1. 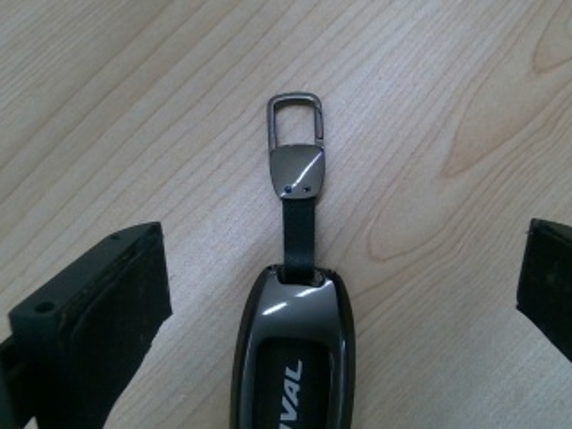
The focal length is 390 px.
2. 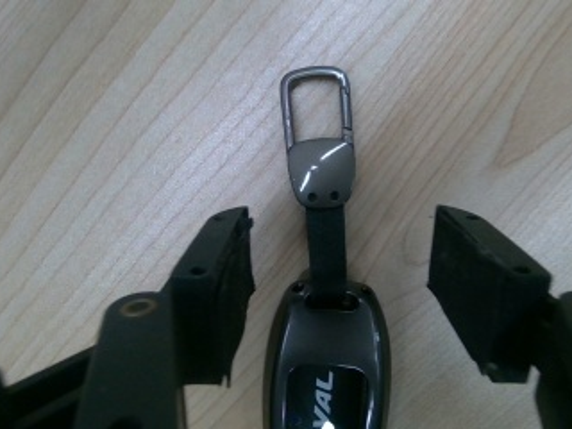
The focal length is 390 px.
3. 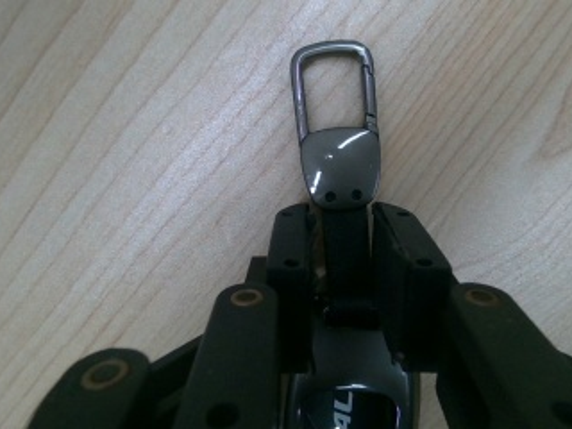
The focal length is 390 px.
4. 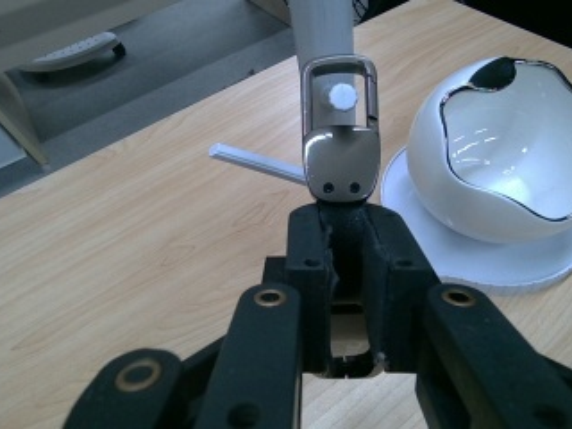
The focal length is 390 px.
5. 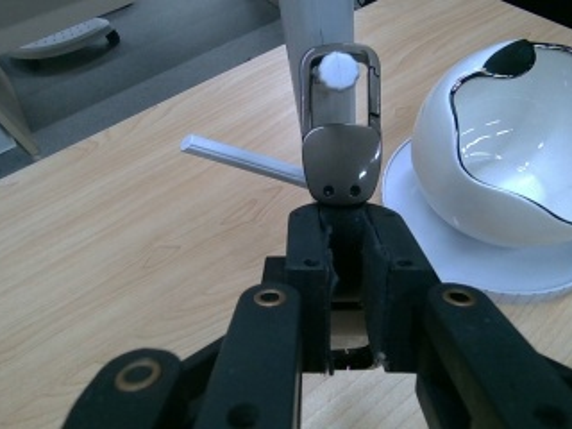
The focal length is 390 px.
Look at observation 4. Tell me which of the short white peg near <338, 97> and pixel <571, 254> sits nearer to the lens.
The short white peg near <338, 97>
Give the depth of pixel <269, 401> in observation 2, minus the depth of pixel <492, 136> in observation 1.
-2.2 centimeters
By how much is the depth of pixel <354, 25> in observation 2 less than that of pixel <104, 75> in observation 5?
145.0 centimeters
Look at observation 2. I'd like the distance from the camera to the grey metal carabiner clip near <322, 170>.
Around 11.7 centimeters
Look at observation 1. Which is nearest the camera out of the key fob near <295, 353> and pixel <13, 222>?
The key fob near <295, 353>
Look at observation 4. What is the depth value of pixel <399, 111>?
Around 41.0 centimeters
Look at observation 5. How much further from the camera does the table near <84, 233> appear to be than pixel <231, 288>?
Around 5.1 centimeters
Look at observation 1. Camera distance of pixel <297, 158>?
Around 14.3 centimeters
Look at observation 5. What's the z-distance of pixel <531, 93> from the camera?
Around 26.5 centimeters
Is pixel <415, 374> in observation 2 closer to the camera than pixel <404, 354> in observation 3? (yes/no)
No
